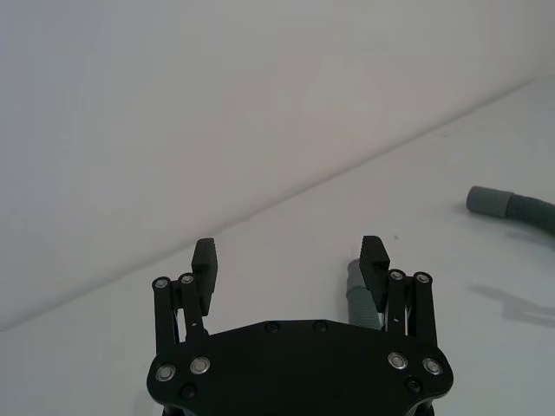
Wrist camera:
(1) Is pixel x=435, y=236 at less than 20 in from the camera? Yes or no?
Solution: Yes
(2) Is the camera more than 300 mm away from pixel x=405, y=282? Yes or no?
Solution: No
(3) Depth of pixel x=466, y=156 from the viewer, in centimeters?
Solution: About 49.5 cm
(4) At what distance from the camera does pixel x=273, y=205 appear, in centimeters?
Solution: About 42.9 cm
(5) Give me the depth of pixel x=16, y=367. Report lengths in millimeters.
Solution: About 261 mm
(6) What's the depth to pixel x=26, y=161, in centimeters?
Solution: About 26.4 cm
